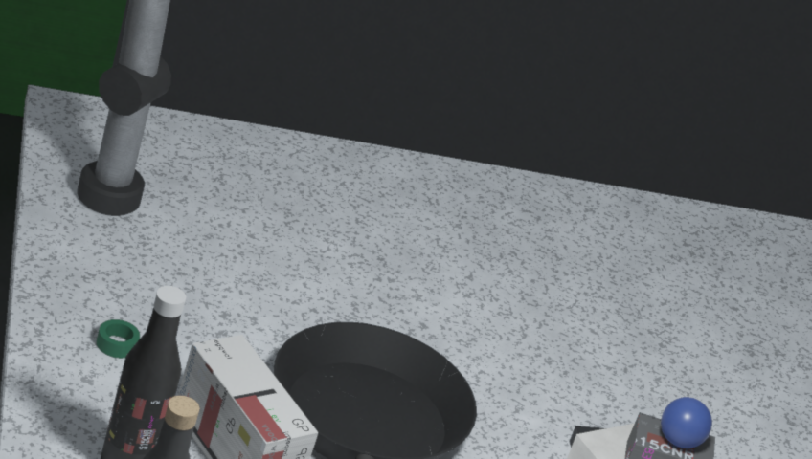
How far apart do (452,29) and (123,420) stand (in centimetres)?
282.8

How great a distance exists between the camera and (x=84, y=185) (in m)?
2.601

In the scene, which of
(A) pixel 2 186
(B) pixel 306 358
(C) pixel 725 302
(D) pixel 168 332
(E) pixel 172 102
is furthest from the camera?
(E) pixel 172 102

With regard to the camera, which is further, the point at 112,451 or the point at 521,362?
the point at 521,362

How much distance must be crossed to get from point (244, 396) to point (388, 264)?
0.494 metres

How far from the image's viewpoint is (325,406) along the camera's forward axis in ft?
7.912

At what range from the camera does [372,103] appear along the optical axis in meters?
4.527

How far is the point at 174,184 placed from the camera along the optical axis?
270.7 centimetres

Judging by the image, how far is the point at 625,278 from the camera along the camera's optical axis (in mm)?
2810

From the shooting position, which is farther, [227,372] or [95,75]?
[95,75]

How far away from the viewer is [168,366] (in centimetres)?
215.2

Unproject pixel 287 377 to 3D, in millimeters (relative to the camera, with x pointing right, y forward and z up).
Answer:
(-136, 2417, -170)

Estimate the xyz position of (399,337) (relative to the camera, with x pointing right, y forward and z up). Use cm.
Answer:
(-0.7, 249.6, -12.8)

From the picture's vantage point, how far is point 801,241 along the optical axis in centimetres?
301.5

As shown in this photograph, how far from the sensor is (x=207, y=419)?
228.0cm

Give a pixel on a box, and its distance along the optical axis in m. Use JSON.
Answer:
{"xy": [242, 404], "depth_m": 2.223}

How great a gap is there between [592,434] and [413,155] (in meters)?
0.658

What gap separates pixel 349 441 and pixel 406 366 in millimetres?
157
